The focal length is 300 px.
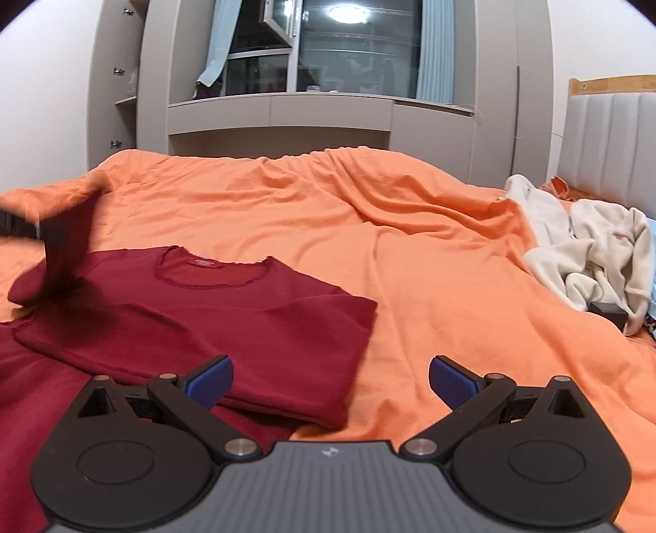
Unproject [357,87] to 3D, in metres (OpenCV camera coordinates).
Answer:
(0.231, -1.441, 2.167)

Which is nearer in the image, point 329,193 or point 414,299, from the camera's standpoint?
point 414,299

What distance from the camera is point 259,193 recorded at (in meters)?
0.748

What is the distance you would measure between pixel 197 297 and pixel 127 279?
0.406 feet

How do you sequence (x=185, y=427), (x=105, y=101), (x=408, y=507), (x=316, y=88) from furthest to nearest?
1. (x=316, y=88)
2. (x=105, y=101)
3. (x=185, y=427)
4. (x=408, y=507)

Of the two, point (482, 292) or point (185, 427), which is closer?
point (185, 427)

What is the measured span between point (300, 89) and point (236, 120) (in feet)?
2.725

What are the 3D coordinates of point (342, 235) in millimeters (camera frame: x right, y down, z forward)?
(25, -55, 541)

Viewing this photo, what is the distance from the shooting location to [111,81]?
1415 mm

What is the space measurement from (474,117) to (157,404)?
5.897 ft

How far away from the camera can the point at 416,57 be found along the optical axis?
2.007 m

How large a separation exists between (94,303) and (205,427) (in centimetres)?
32.2

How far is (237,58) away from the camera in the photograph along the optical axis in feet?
6.398

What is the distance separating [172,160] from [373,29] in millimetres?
2030

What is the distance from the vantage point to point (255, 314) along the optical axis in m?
0.287

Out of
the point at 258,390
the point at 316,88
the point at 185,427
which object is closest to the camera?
the point at 185,427

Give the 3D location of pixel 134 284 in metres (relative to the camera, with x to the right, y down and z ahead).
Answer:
(-0.244, 0.019, 0.332)

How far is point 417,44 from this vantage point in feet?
6.429

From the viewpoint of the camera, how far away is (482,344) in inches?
9.53

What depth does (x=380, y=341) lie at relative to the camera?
27.2cm

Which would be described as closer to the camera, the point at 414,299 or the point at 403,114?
the point at 414,299

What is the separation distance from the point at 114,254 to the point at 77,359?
0.272m

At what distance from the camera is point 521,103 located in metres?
1.314
